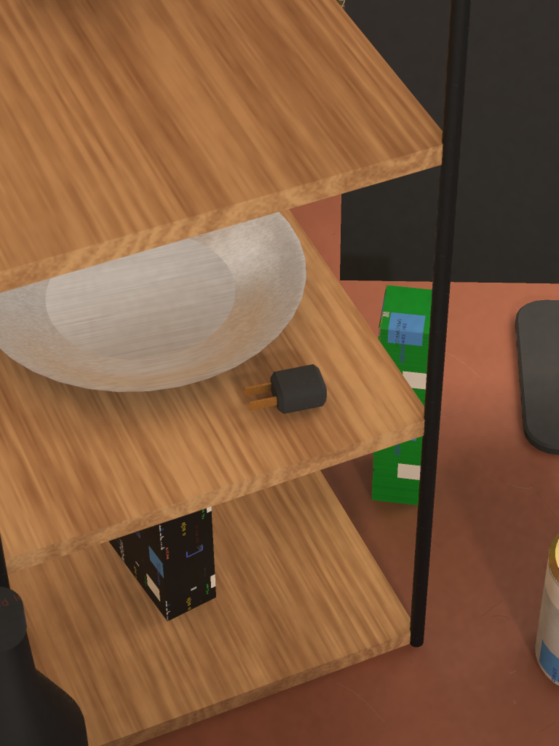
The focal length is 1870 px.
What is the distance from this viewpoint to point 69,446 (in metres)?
1.150

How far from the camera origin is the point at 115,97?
104.1 centimetres

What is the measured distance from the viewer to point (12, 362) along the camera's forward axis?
3.943 feet

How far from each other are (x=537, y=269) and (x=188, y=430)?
383 mm

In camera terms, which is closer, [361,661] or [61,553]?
[61,553]

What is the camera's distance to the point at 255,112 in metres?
1.031

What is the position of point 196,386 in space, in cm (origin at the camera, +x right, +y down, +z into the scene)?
(-5.3, 0.9, 118.5)

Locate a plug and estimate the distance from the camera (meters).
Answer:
(291, 390), 1.156 meters

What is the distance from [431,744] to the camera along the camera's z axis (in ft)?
4.153

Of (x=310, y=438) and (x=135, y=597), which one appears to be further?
(x=135, y=597)

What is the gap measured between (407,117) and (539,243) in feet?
1.312

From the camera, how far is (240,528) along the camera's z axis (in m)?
1.384

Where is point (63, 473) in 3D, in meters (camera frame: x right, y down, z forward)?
(-0.131, 0.061, 1.133)

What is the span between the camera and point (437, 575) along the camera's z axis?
136.8 cm

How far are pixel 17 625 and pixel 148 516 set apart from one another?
0.534 ft

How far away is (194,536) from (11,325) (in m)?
0.197

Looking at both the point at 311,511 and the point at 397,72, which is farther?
the point at 311,511

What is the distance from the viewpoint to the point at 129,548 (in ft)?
4.377
